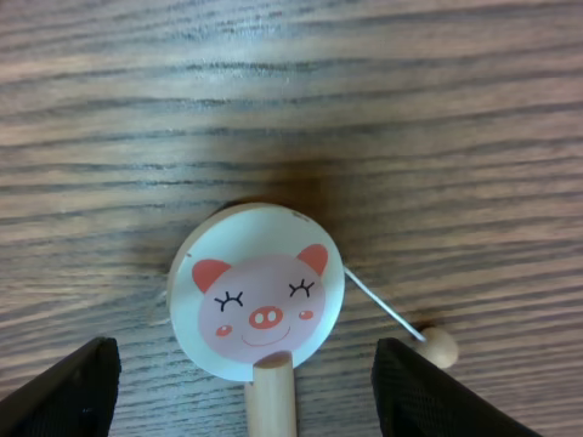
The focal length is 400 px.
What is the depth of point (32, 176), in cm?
11.5
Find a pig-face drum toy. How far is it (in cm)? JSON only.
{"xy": [289, 299], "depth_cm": 10.5}
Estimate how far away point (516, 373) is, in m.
0.127
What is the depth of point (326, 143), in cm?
11.2
